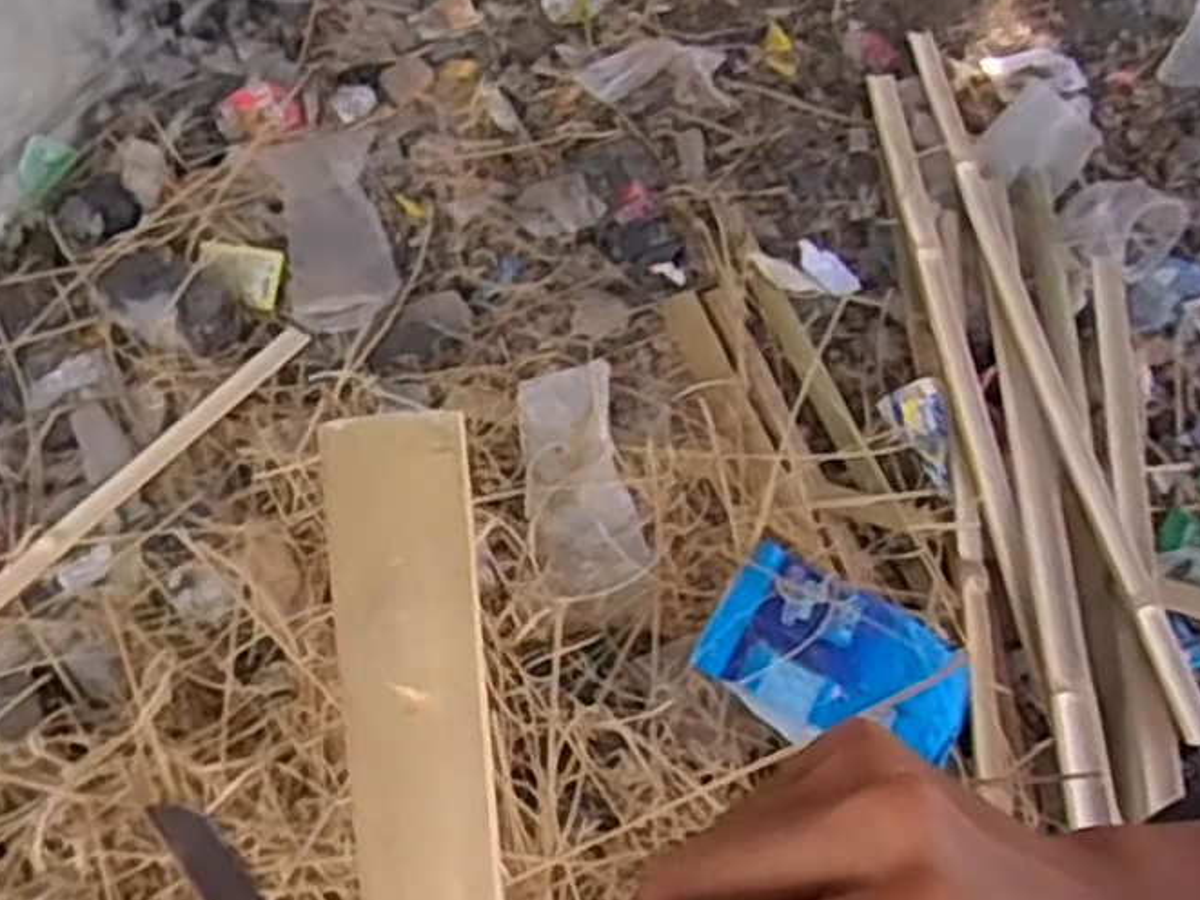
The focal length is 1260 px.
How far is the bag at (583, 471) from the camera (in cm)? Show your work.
Edges: (554, 372), (608, 609)
Physical size ≈ 20.7 cm
Size in the image = sqrt((608 - 554)^2 + (609 - 372)^2) = 243 px
Distance = focal length * physical size / size in the image = 1260 * 20.7 / 243 = 107.3 cm
